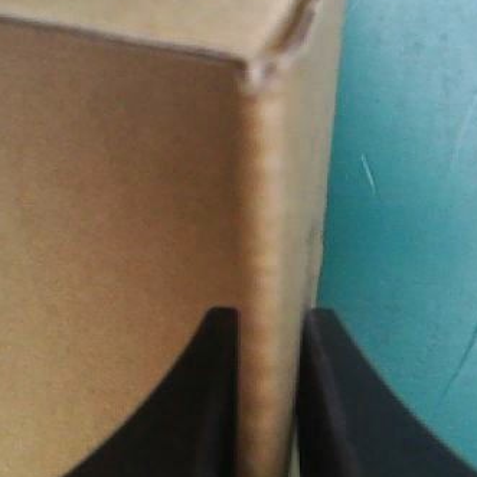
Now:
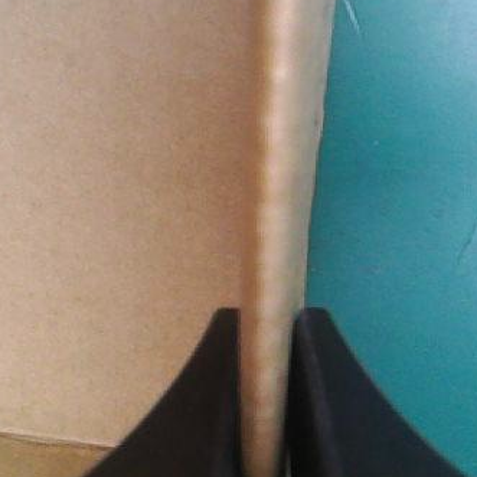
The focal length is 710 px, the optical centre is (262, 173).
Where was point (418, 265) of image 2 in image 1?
[412, 391]
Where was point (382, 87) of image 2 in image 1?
[391, 237]
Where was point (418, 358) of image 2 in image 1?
hidden
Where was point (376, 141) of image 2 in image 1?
[383, 282]
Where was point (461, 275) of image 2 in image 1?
[448, 404]
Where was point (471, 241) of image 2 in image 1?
[458, 374]
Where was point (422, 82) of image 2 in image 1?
[424, 237]
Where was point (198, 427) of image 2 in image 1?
on the gripper
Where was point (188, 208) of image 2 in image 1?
hidden
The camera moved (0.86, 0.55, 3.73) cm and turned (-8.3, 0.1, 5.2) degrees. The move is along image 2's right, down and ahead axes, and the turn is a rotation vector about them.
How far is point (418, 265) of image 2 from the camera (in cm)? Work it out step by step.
Same point in image 1: (412, 391)
Lens distortion: small
Without the rotation = (412, 391) rotated by (8.3, -0.1, -5.2) degrees = (420, 269)
Parallax in y = 269 - 265 = 4 px, too small to triangulate
Depth ≈ 17.9 cm
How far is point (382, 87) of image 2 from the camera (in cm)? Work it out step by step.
Same point in image 1: (391, 237)
Lens distortion: small
Without the rotation = (391, 237) rotated by (8.3, -0.1, -5.2) degrees = (390, 122)
Parallax in y = 122 - 87 = 35 px
Pixels from centre = 122 - 173 = -51 px
Depth = (focal length * move down - pixels from centre * move ahead) / parallax = (710 * 0.55 - (-51) * 3.73) / 35 = (390.5 - (-190.23)) / 35 = 580.73 / 35 = 16.6 cm
